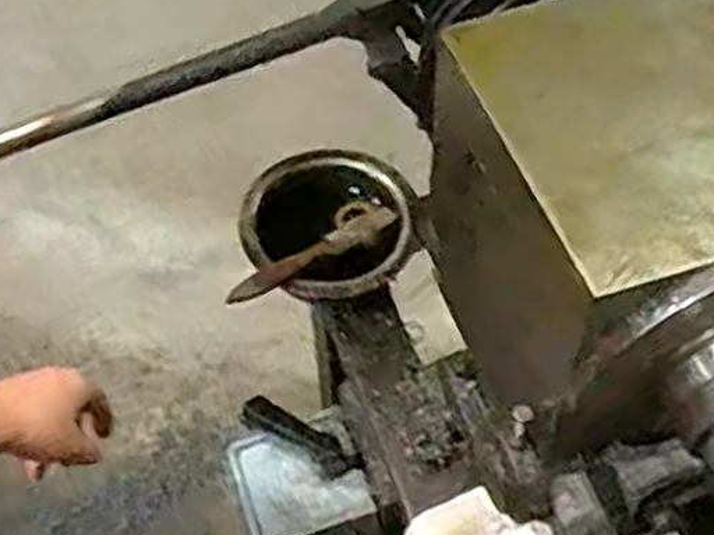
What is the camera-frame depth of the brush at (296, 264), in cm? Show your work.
Edges: (232, 304), (391, 209)
Actual size across the line of sight ≈ 13.7 cm
Size in pixels = √((391 - 232)² + (304 - 209)²) = 185 px
Focal length ≈ 970 px
Distance from the camera = focal length · actual size / size in pixels = 970 · 13.7 / 185 = 71.8 cm
